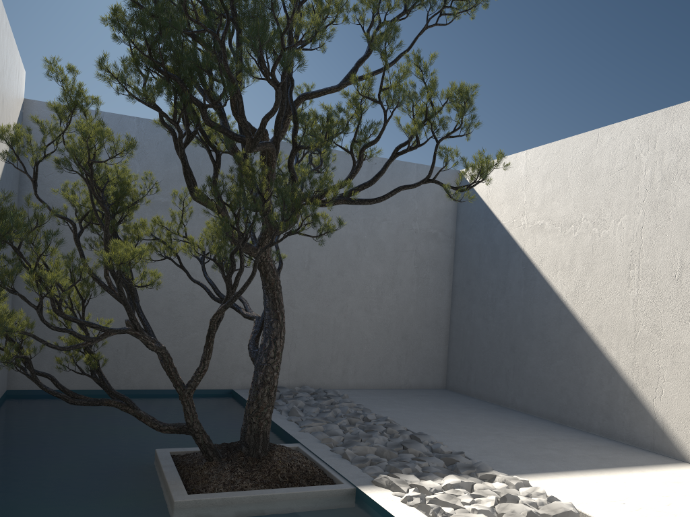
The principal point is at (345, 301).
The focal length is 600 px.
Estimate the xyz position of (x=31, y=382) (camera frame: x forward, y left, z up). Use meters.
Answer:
(5.70, 3.00, -0.77)

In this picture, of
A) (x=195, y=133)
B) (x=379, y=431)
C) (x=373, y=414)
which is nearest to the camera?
(x=195, y=133)

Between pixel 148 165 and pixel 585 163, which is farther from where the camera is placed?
pixel 148 165

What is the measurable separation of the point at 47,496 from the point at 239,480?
3.21 feet

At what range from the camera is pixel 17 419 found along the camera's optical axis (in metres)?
4.70

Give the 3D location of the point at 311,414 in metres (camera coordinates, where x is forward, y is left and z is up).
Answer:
(5.30, 0.30, -1.00)

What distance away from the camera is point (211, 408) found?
221 inches

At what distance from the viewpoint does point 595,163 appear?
544 centimetres

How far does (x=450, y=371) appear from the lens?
7424 millimetres

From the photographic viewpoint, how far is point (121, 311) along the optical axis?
600 centimetres

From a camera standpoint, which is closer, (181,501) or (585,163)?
(181,501)

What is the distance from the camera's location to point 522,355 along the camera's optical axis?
6206 millimetres

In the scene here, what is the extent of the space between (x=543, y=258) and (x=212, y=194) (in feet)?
13.5

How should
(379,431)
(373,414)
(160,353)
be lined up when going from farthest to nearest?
(373,414) > (379,431) > (160,353)

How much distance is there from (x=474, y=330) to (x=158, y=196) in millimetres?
3820

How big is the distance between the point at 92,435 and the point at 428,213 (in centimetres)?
463

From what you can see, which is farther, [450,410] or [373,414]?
[450,410]

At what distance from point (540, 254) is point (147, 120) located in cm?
421

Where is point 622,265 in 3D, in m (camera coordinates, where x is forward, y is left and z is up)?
(5.09, -2.38, 0.31)

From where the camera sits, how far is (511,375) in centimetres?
636

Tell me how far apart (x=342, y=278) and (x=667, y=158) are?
349cm

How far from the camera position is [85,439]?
423 cm

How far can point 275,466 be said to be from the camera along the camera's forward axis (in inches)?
136
